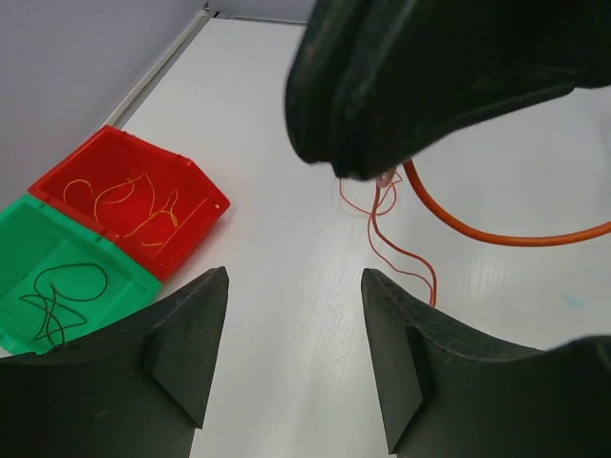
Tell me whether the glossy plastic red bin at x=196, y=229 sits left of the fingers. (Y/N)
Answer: Y
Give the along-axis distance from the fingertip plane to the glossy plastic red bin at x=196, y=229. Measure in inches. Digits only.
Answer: 7.4
